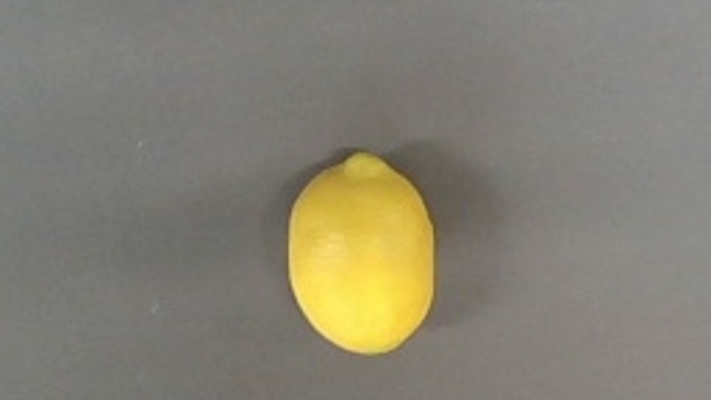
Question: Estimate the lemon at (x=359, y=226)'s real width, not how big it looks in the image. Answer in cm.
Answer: 6.2cm

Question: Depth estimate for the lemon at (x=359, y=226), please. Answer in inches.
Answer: 17.8in

